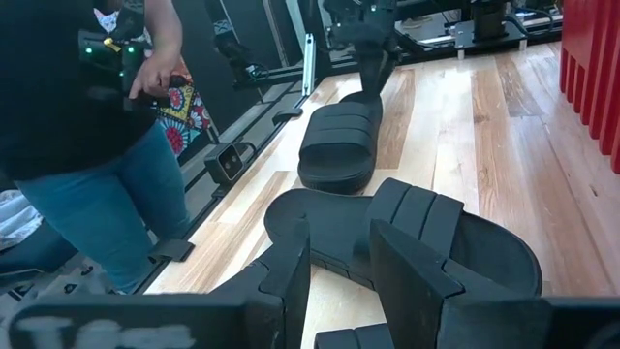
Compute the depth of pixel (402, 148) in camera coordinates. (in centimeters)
Approximately 42.4 cm
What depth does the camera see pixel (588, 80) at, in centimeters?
Approximately 33.0 cm
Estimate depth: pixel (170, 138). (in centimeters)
Approximately 225.7 cm
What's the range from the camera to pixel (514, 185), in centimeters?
Approximately 31.3 cm
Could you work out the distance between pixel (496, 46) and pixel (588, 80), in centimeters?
Approximately 32.4 cm
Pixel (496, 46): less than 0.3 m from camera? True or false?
False
